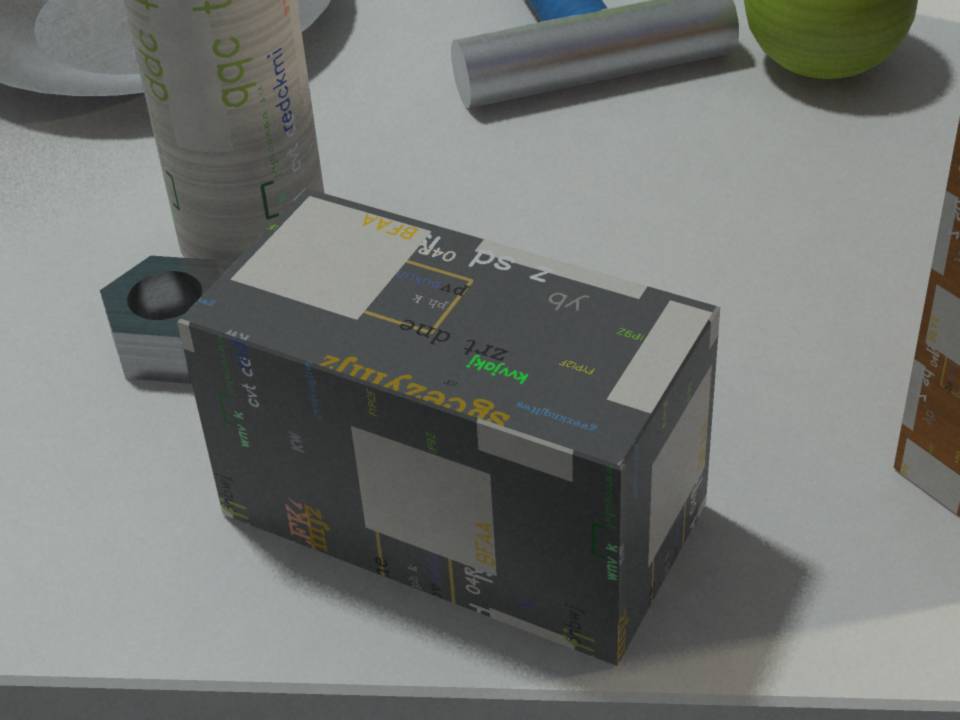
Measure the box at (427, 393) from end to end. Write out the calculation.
True size ≈ 15.4 cm
Edges: (194, 304), (705, 500)
Size in the image = sqrt((705 - 194)^2 + (500 - 304)^2) = 547 px
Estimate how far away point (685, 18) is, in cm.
61.7
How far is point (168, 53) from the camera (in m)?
0.484
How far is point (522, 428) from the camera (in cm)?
38.2
